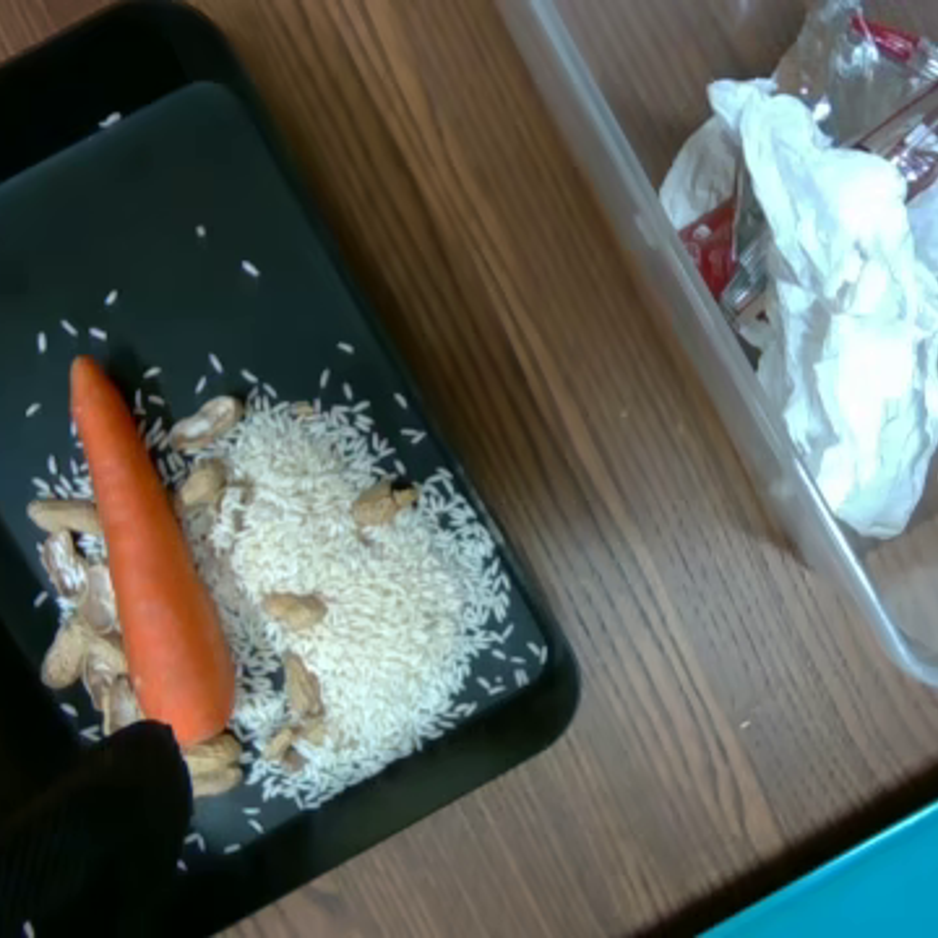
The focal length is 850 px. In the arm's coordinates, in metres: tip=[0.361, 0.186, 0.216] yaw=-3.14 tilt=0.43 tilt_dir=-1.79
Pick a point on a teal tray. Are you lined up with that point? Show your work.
Teal tray: pixel (910, 884)
Going straight down, the gripper lands at: (531, 537)
Gap right in the picture ≈ 0.151 m
Gap up in the picture ≈ -0.138 m
Picture right, in the arm's axes = (cos(yaw), sin(yaw)) = (cos(-3.14), sin(-3.14)) = (-1.000, -0.002)
Picture up, in the arm's axes = (-sin(yaw), cos(yaw)) = (0.002, -1.000)
Move = gap right * picture right + gap up * picture up = 0.151 * (-1.000, -0.002) + (-0.138) * (0.002, -1.000) = (-0.151, 0.138) m
Goal = tip + move = (0.361, 0.186) + (-0.151, 0.138) = (0.210, 0.324) m
Distance to move = sqrt((-0.151)^2 + 0.138^2) = 0.205 m
Lined up (within 0.02 m)? 0.205 >= 0.02, so no
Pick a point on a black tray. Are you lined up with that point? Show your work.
Black tray: pixel (11, 207)
Going straight down, the gripper lands at: (531, 537)
Gap right in the picture ≈ -0.182 m
Gap up in the picture ≈ 0.115 m
Picture right, in the arm's axes = (cos(yaw), sin(yaw)) = (cos(-3.14), sin(-3.14)) = (-1.000, -0.002)
Picture up, in the arm's axes = (-sin(yaw), cos(yaw)) = (0.002, -1.000)
Move = gap right * picture right + gap up * picture up = -0.182 * (-1.000, -0.002) + 0.115 * (0.002, -1.000) = (0.182, -0.115) m
Goal = tip + move = (0.361, 0.186) + (0.182, -0.115) = (0.543, 0.071) m
Distance to move = sqrt(0.182^2 + (-0.115)^2) = 0.215 m
Lined up (within 0.02 m)? 0.215 >= 0.02, so no
